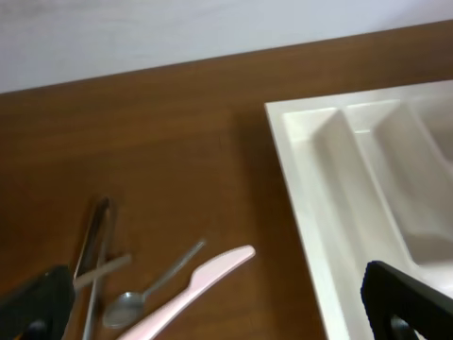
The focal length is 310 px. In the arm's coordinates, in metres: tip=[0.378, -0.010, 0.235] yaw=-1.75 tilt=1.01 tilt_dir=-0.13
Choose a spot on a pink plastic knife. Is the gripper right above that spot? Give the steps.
Pink plastic knife: pixel (209, 273)
Going straight down, the gripper lands at: (232, 333)
Error right in the picture ≈ -0.025 m
Error up in the picture ≈ 0.058 m
Picture right, in the arm's axes = (cos(yaw), sin(yaw)) = (cos(-1.75), sin(-1.75)) = (-0.178, -0.984)
Picture up, in the arm's axes = (-sin(yaw), cos(yaw)) = (0.984, -0.178)
Move = error right · picture right + error up · picture up = -0.025 · (-0.178, -0.984) + 0.058 · (0.984, -0.178) = (0.062, 0.014) m
Target = tip + move = (0.378, -0.010) + (0.062, 0.014) = (0.440, 0.004) m
Distance to move = √(0.062² + 0.014²) = 0.064 m
Lined up (within 0.02 m)? 0.064 ≥ 0.02, so no
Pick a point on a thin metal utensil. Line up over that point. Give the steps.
Thin metal utensil: pixel (125, 310)
Going straight down, the gripper lands at: (232, 333)
Error right in the picture ≈ -0.110 m
Error up in the picture ≈ 0.020 m
Picture right, in the arm's axes = (cos(yaw), sin(yaw)) = (cos(-1.75), sin(-1.75)) = (-0.178, -0.984)
Picture up, in the arm's axes = (-sin(yaw), cos(yaw)) = (0.984, -0.178)
Move = error right · picture right + error up · picture up = -0.110 · (-0.178, -0.984) + 0.020 · (0.984, -0.178) = (0.039, 0.105) m
Target = tip + move = (0.378, -0.010) + (0.039, 0.105) = (0.417, 0.095) m
Distance to move = √(0.039² + 0.105²) = 0.112 m
Lined up already (within 0.02 m)? 0.112 ≥ 0.02, so no
